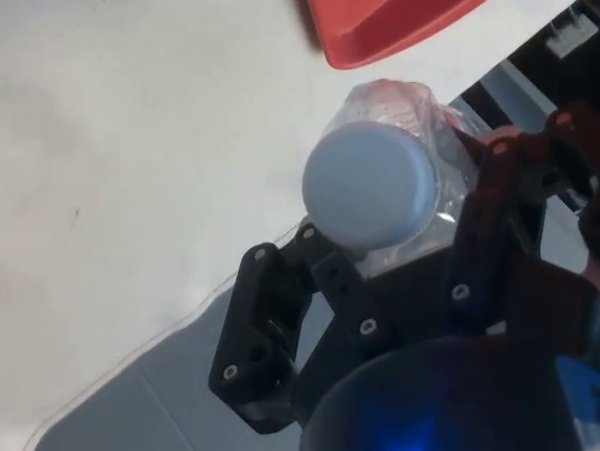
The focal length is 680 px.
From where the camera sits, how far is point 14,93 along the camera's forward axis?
0.994ft

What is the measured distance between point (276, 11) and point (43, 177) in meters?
0.15

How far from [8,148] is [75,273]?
147 mm

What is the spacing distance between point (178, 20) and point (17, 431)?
1.393 feet

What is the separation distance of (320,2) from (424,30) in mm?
99

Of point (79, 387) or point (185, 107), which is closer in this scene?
point (185, 107)

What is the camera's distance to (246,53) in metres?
0.39

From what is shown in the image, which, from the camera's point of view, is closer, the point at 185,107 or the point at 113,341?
the point at 185,107

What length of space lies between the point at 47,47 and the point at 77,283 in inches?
8.42

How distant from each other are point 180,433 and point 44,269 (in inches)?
31.87

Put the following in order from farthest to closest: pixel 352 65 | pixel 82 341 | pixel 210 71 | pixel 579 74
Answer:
pixel 579 74, pixel 82 341, pixel 352 65, pixel 210 71

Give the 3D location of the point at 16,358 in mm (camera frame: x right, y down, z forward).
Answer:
(-204, 96, 498)

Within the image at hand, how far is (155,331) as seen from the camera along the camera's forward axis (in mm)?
633

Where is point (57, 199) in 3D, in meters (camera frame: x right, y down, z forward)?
(-0.133, -0.014, 0.382)

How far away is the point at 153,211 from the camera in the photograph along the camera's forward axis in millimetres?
460

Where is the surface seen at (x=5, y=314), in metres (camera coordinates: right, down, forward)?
(-0.187, 0.057, 0.441)

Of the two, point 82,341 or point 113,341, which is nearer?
point 82,341

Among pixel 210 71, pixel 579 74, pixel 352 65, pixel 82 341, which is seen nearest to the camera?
pixel 210 71

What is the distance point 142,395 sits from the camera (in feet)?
3.92

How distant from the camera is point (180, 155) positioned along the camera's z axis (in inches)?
16.81

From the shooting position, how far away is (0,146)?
1.058 ft

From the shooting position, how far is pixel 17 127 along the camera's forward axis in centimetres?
32.0

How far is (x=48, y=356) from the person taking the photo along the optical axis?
0.53 m
